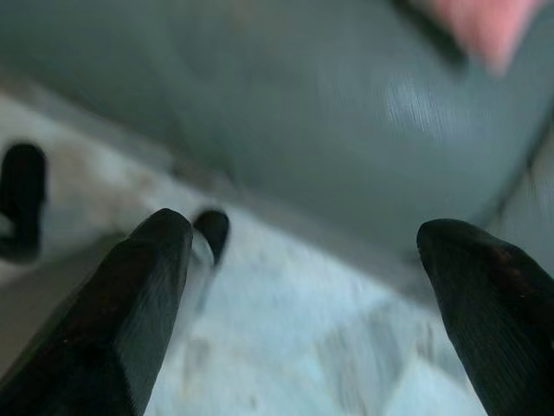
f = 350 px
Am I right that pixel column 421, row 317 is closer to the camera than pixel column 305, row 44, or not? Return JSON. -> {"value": false}
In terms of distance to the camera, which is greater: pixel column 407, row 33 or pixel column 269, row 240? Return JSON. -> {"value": "pixel column 269, row 240"}
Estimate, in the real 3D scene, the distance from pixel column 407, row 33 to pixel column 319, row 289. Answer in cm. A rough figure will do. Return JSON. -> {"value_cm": 54}
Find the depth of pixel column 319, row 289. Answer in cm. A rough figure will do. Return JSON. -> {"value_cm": 66}
